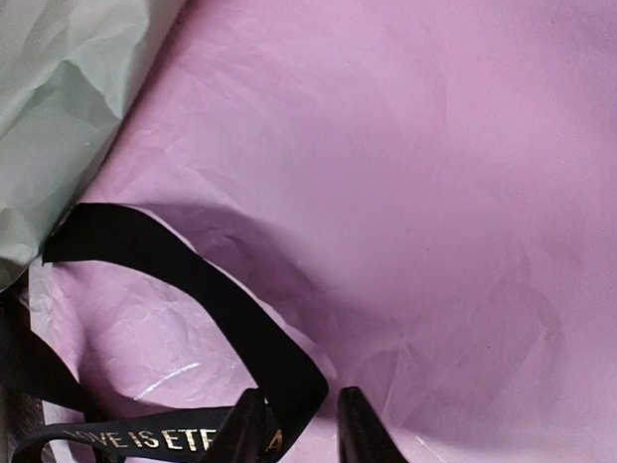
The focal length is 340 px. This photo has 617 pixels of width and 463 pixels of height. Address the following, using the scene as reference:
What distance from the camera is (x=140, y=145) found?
4.06 inches

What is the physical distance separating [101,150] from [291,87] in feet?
0.216

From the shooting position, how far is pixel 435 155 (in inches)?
3.55

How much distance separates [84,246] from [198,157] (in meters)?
0.055

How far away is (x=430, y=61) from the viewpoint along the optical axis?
0.290 ft

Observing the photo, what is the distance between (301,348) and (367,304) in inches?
0.95

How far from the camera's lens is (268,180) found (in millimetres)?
97

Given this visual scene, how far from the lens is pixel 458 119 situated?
0.088m

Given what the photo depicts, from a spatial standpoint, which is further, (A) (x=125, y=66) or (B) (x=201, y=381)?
(B) (x=201, y=381)

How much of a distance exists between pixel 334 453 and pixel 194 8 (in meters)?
0.138

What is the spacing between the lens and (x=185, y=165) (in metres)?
0.101

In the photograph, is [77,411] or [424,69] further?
[77,411]

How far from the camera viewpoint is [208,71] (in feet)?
0.321

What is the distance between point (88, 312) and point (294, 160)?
0.321 feet

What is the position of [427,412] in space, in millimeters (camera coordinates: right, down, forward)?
(39, 59, 95)

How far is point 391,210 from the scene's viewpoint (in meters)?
0.093

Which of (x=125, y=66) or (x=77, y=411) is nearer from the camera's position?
(x=125, y=66)

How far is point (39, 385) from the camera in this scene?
98 mm

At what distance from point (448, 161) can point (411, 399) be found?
7.4 cm

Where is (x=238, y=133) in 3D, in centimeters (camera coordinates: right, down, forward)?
(-2.1, -2.9, 9.8)

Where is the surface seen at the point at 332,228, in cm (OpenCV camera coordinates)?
(0.7, -0.1, 9.6)
